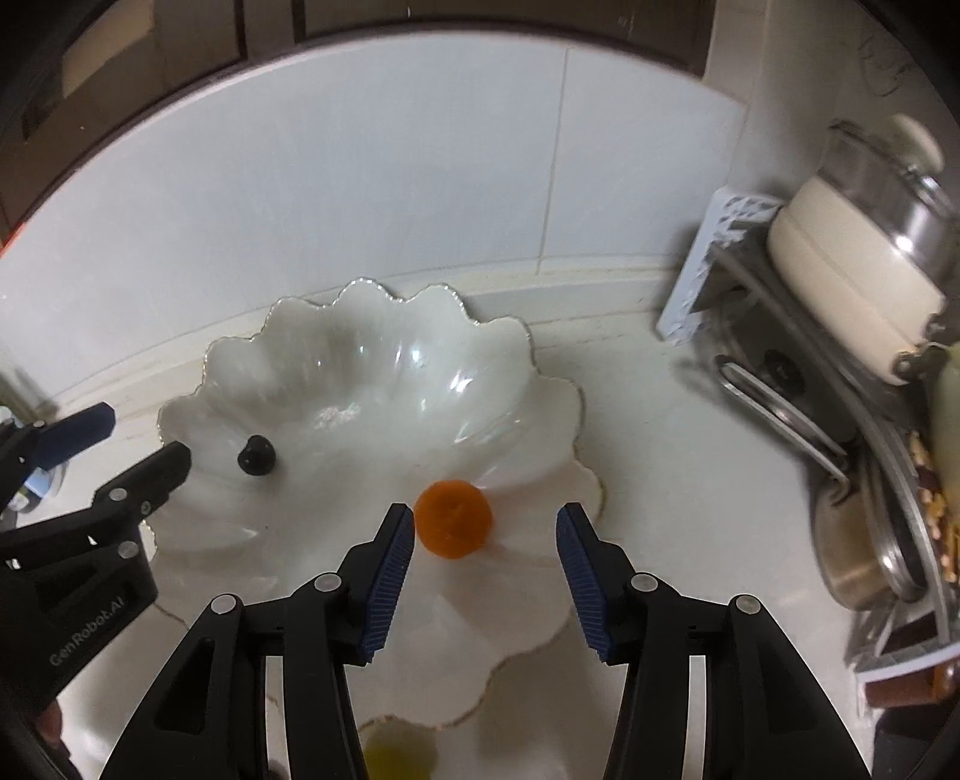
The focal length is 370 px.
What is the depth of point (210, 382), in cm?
21.7
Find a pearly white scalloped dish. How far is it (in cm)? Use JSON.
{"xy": [378, 396], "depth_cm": 27.2}
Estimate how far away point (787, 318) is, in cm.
18.1
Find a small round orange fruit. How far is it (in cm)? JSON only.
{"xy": [451, 513], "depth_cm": 19.5}
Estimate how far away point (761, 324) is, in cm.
32.1
